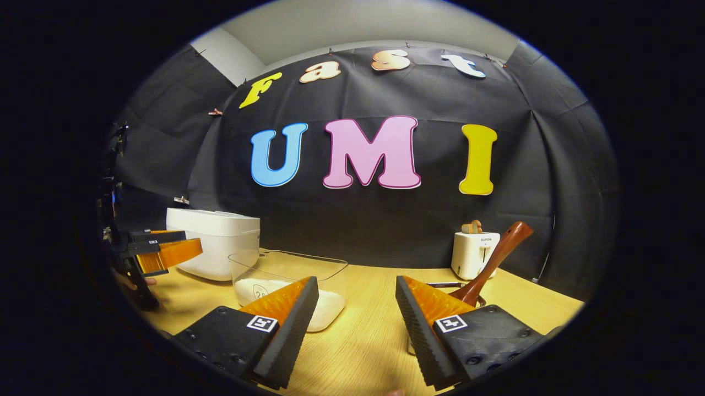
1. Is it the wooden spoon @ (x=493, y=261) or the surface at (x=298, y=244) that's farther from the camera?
The surface at (x=298, y=244).
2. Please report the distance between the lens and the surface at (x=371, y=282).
47.7 cm.
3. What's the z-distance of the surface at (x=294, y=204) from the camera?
69.5 cm.
